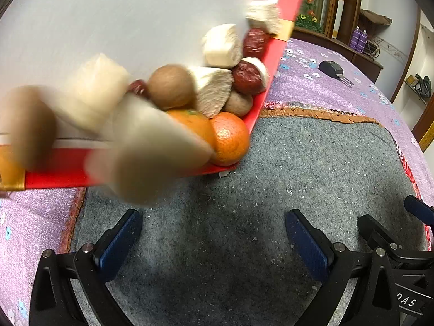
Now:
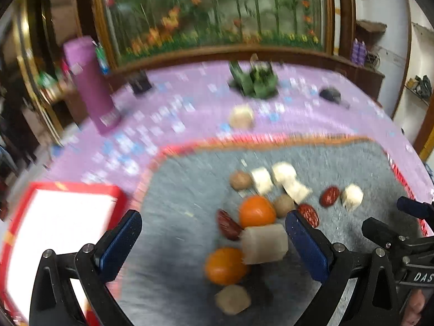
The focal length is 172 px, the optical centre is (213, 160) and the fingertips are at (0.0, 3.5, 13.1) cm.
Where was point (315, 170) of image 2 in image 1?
[321, 150]
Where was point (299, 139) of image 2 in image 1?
[300, 110]
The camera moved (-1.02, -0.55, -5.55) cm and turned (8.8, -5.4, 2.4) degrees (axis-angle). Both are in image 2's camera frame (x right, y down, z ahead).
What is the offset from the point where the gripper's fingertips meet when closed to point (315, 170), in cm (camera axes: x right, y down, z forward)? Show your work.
In image 1: (321, 150)
Lens distortion: large, but it has little effect on this depth
Without the rotation = (321, 150) rotated by (-8.8, 5.4, -2.4) degrees = (345, 172)
Shift in x = 345 - 315 = 30 px
Pixels from centre = 345 - 213 = 132 px
Depth = (focal length * move right - pixels from centre * move ahead) / shift = (172 * (-1.02) - 132 * (-5.55)) / 30 = (-175.44 - (-732.6)) / 30 = 557.16 / 30 = 18.6 cm
Right of the camera ≈ 12.6 cm
Down from the camera ≈ 1.2 cm
From the fingertips = (right, down, depth) - fingertips = (12.6, 1.2, 18.6) - (0.0, 3.5, 13.1) = (12.6, -2.3, 5.5) cm
Would the fingertips close on that exact spot? no
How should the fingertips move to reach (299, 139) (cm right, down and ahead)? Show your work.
In image 1: (300, 110)
Lens distortion: large, but it has little effect on this depth
Without the rotation = (300, 110) rotated by (-8.8, 5.4, -2.4) degrees = (316, 132)
Shift in x = 316 - 299 = 17 px
Pixels from centre = 316 - 213 = 103 px
Depth = (focal length * move right - pixels from centre * move ahead) / shift = (172 * (-1.02) - 103 * (-5.55)) / 17 = (-175.44 - (-571.65)) / 17 = 396.21 / 17 = 23.3 cm
Right of the camera ≈ 12.7 cm
Down from the camera ≈ -3.1 cm
From the fingertips = (right, down, depth) - fingertips = (12.7, -3.1, 23.3) - (0.0, 3.5, 13.1) = (12.7, -6.6, 10.2) cm
Would the fingertips close on that exact spot? no
